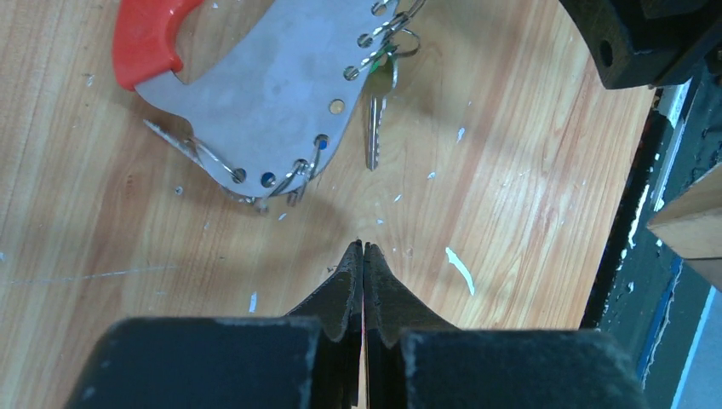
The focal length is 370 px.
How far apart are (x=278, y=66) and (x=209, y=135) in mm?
30

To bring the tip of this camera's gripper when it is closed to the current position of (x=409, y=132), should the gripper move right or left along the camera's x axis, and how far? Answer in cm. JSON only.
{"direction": "right", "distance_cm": 2.1}

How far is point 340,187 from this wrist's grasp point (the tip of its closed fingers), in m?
0.031

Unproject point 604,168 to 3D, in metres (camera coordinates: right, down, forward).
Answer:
(0.149, -0.025, 0.231)

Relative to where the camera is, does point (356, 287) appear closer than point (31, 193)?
Yes

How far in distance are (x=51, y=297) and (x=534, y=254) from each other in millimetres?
227

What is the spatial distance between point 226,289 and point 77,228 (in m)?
0.055

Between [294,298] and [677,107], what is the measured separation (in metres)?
0.288

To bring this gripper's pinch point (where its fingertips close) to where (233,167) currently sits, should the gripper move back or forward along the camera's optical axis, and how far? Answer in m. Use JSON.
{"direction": "back", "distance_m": 0.035}

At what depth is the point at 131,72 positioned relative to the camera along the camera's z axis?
0.110 metres

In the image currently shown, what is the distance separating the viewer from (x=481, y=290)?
204 millimetres

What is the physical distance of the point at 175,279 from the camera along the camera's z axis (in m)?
0.141

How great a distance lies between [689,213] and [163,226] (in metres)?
0.156

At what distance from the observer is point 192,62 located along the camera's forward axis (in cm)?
13.4

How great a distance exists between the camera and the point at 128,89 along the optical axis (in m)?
0.115

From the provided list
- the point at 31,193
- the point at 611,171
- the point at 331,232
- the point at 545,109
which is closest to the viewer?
the point at 31,193

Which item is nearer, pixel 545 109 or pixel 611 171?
pixel 545 109

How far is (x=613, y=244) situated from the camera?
25.0 cm

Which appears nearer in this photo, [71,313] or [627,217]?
[71,313]

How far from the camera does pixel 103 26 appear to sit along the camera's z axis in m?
0.122

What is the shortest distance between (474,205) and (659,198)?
0.167m

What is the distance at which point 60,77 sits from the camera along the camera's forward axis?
11.9cm

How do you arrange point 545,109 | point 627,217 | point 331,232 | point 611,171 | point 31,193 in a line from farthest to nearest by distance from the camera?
1. point 627,217
2. point 611,171
3. point 545,109
4. point 331,232
5. point 31,193

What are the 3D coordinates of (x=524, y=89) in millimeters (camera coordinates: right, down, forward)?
(84, -63, 196)

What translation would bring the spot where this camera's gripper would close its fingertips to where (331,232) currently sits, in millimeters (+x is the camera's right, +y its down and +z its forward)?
(-15, -7, 15)

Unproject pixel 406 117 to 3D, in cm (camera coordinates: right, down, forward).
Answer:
(1.8, -4.2, 17.1)

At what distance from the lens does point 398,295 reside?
9.4cm
